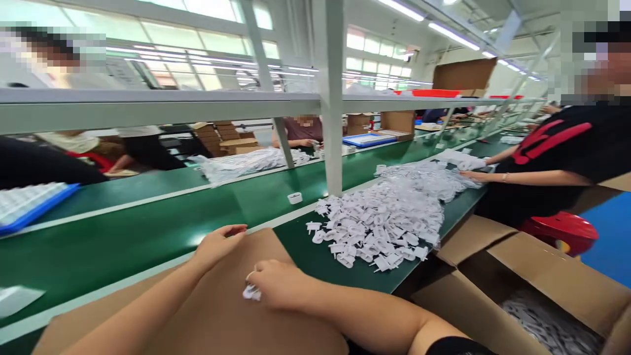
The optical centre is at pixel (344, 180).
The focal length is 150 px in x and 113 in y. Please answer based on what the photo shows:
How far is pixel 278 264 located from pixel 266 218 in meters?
0.257

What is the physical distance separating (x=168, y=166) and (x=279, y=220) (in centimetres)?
230.8

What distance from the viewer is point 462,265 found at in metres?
0.809

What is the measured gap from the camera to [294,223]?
49.4 centimetres

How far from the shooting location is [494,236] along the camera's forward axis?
592 mm

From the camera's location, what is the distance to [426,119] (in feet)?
8.281

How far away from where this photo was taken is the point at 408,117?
135.0cm

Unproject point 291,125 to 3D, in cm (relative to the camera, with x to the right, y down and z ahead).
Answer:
(-39.2, -54.4, 114.8)

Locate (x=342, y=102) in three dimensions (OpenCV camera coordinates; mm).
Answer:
(-4, -251, 376)

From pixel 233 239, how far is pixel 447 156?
3.946 ft

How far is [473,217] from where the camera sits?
0.703 m

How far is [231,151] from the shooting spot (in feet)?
8.124

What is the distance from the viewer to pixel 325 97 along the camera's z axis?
0.350m

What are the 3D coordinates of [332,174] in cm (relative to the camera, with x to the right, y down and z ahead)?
(-3.8, -2.5, 51.1)

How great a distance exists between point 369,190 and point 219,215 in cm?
56.3

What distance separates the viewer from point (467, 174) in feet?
2.364
